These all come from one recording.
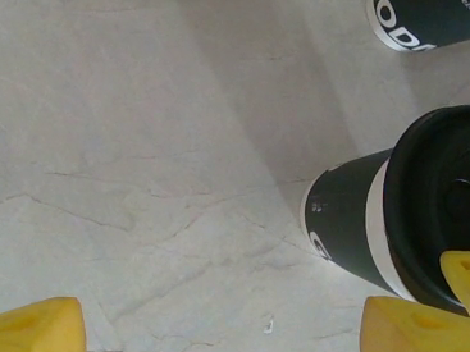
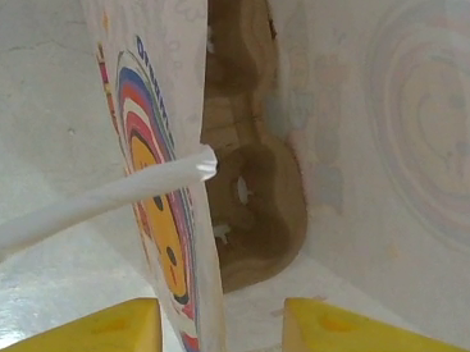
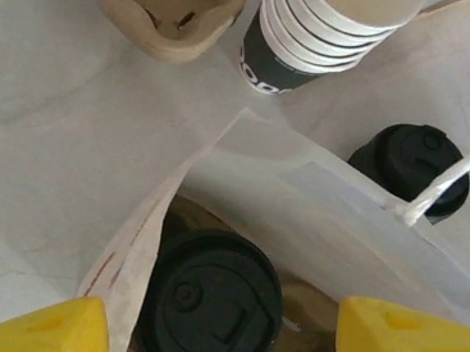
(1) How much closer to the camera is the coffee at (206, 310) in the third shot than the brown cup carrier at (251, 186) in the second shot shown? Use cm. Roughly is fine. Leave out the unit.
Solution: 9
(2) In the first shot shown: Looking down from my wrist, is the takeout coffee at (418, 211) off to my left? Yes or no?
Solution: no
